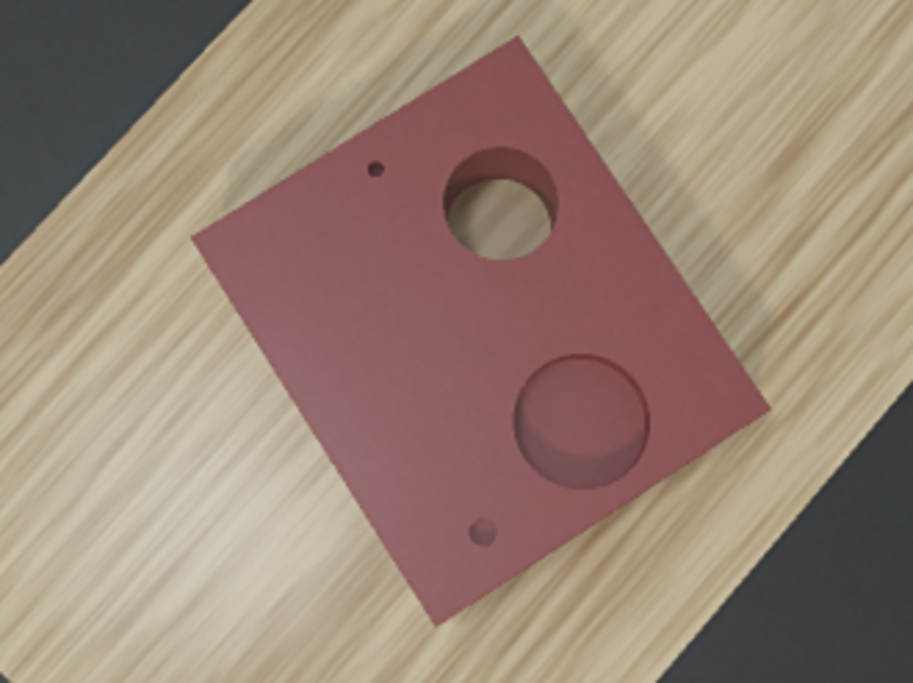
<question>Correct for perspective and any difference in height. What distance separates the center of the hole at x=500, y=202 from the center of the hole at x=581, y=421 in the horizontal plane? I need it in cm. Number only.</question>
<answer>8.0</answer>
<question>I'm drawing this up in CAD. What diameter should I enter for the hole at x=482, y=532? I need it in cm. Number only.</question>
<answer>0.9</answer>
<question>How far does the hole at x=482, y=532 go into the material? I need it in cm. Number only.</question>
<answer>0.4</answer>
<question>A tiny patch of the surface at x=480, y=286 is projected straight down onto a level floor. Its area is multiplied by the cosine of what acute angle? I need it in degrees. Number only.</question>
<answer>0</answer>
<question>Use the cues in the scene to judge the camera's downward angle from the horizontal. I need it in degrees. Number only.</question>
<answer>80</answer>
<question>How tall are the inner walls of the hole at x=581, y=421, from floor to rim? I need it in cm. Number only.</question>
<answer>1.1</answer>
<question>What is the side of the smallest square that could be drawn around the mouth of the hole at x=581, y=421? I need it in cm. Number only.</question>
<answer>4.6</answer>
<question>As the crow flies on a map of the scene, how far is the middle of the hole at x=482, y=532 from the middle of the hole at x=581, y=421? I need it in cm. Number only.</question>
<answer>5.0</answer>
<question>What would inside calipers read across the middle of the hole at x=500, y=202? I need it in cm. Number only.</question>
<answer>4.0</answer>
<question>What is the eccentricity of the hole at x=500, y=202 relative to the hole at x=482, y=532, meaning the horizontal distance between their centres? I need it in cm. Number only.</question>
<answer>11.2</answer>
